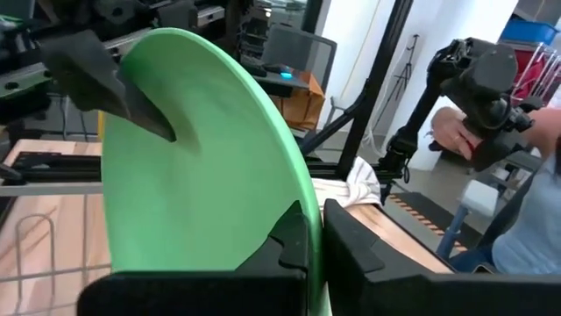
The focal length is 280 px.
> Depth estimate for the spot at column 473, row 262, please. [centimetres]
81.6
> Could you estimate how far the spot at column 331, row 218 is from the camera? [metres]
0.084
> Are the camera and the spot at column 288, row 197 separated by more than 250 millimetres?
no
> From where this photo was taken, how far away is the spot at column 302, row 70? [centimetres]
195.5
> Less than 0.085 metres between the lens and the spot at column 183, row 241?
no
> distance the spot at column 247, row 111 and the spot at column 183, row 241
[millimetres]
101
